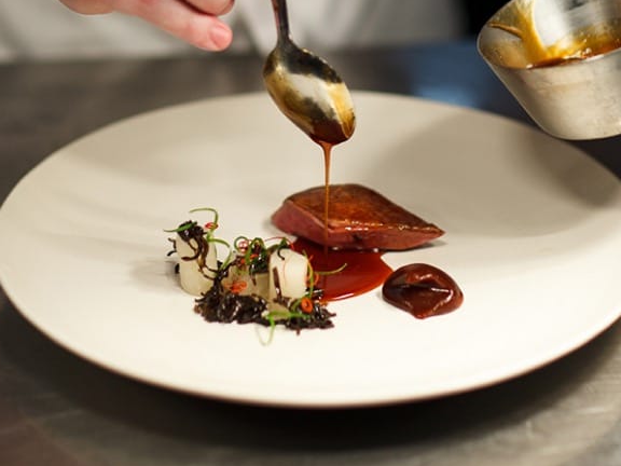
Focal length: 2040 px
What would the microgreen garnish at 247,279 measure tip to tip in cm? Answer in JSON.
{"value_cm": 8}
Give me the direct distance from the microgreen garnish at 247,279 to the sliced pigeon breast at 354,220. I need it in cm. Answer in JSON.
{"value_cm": 6}
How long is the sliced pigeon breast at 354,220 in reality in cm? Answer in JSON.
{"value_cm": 7}
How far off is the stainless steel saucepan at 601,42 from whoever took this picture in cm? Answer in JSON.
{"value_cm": 95}
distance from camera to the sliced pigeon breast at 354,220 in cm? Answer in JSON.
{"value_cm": 88}
